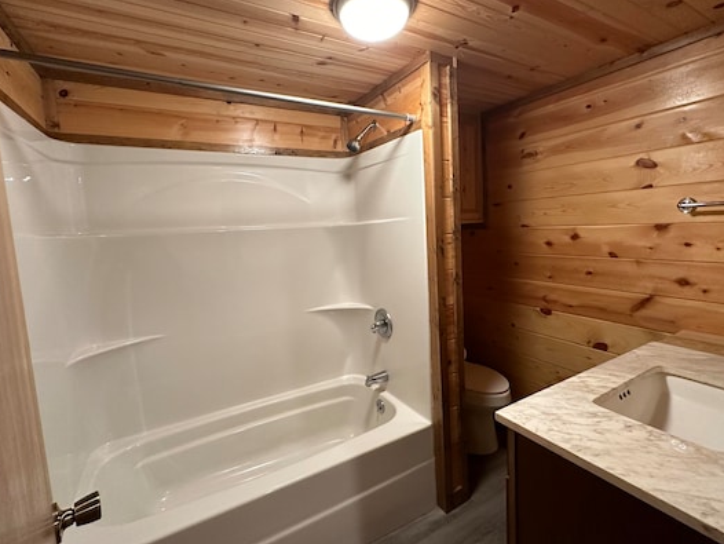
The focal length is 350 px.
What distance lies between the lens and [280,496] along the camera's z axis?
1349mm

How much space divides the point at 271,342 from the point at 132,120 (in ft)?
4.55

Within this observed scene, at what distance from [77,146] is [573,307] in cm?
266

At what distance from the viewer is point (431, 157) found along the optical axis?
1543 millimetres

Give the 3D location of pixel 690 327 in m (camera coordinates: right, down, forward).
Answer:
(1.45, 0.24, 1.50)

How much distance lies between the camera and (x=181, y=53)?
1.47m

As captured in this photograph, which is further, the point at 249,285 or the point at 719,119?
the point at 249,285

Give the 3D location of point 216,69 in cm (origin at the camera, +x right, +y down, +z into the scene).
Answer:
(-67, -94, 162)

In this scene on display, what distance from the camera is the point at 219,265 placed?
2013 mm

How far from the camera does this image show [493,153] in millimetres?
2302

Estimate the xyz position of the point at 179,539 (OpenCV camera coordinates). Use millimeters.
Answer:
(-586, 861, 1198)

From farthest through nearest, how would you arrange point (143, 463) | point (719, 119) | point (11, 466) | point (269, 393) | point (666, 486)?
point (269, 393) > point (143, 463) > point (719, 119) > point (666, 486) > point (11, 466)

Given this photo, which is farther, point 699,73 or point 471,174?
point 471,174

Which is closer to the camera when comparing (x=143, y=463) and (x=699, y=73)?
(x=699, y=73)

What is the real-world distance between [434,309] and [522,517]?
835 millimetres

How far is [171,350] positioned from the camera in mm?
1914

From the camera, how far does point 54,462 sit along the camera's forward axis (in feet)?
4.24

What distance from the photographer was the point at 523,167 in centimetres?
212

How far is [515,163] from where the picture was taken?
2168 millimetres

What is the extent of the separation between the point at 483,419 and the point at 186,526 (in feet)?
5.11

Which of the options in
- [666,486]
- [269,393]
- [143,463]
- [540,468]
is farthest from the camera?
[269,393]

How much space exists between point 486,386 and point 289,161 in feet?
5.88

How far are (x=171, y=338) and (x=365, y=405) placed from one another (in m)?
1.15
